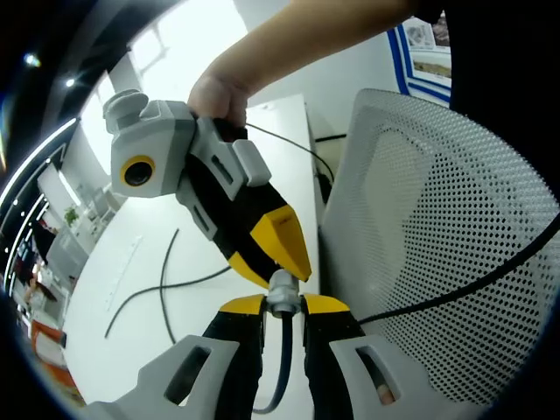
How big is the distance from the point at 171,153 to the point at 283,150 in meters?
0.53

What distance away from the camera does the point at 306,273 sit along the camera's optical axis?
0.11m

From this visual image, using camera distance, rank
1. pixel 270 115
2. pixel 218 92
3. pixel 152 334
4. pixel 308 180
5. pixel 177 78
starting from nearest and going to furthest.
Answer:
1. pixel 218 92
2. pixel 152 334
3. pixel 308 180
4. pixel 270 115
5. pixel 177 78

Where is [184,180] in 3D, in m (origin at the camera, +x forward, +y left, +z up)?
(0.138, 0.083, 0.026)

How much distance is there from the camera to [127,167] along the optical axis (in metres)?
0.09

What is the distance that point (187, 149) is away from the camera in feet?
0.39

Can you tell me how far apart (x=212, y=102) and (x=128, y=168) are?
0.271 ft

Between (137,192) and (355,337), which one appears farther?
(137,192)

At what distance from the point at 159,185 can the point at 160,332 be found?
0.30 meters

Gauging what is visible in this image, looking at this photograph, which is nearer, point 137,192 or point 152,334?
point 137,192

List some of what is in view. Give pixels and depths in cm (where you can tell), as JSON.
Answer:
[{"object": "black cable", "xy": [285, 350]}, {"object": "gland", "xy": [282, 292], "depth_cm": 10.9}, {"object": "grey mesh chair", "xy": [455, 219]}]

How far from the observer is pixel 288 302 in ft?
0.34

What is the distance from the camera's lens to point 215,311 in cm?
25.5

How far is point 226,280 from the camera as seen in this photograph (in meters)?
0.30

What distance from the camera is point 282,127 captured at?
0.81m

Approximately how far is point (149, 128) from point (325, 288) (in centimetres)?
28.3

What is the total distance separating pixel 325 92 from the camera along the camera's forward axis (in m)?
1.78

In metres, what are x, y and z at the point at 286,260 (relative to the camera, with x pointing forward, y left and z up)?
(0.104, -0.002, -0.028)
